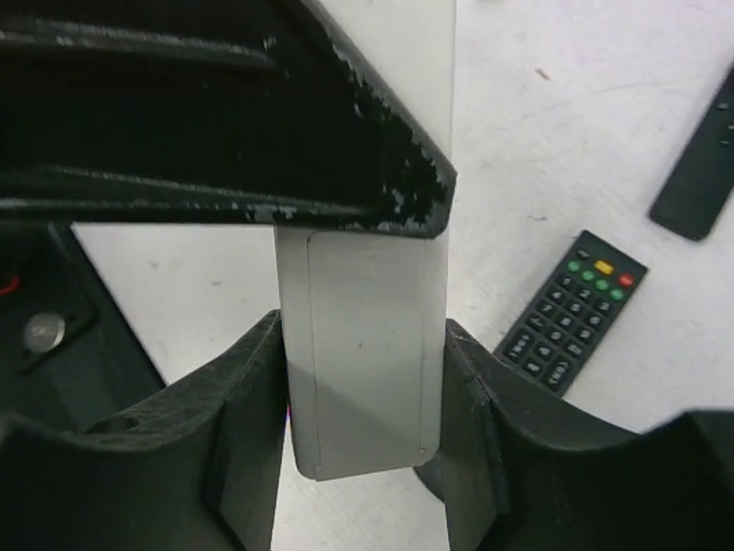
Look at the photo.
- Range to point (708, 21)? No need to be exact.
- 38 cm.
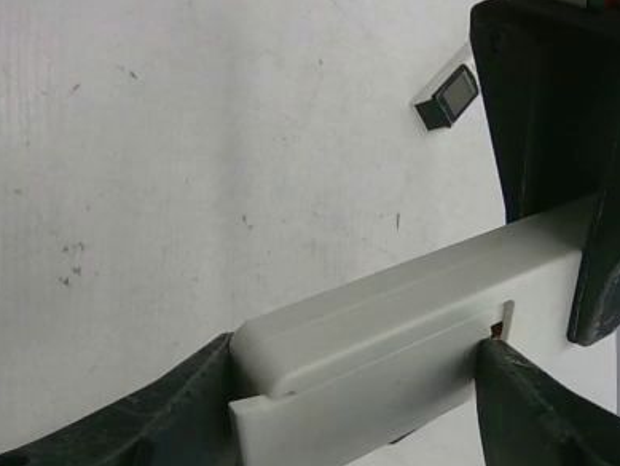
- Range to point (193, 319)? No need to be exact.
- 35 cm.
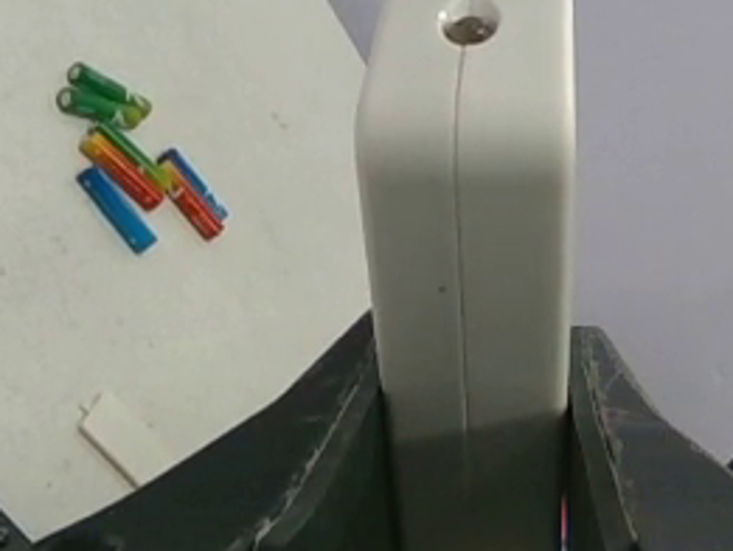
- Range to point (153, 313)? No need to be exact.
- 49 cm.
